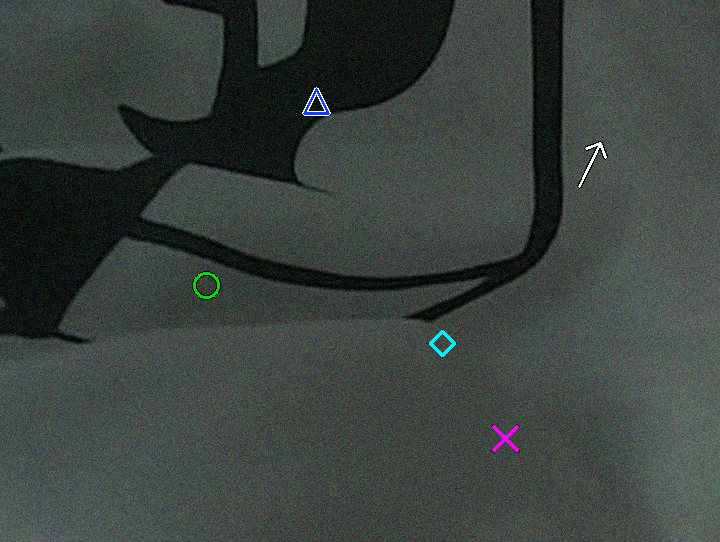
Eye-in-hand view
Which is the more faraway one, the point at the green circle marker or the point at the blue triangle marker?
The point at the blue triangle marker.
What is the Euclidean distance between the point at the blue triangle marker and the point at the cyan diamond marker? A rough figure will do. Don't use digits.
Forty-six millimetres.
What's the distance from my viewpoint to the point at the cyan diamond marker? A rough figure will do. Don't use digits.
One hundred sixty-one millimetres.
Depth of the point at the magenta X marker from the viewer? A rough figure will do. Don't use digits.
One hundred sixty-one millimetres.
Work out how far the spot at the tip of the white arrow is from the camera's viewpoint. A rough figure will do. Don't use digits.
One hundred eighty-three millimetres.
